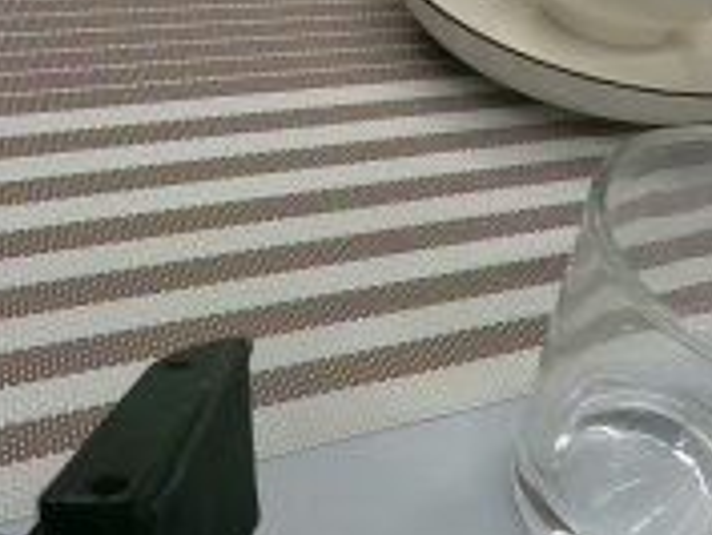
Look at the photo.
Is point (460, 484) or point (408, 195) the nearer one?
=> point (460, 484)
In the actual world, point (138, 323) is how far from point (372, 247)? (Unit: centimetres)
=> around 7.3cm
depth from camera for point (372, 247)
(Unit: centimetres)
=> around 26.7cm
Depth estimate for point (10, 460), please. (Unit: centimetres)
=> around 20.1cm
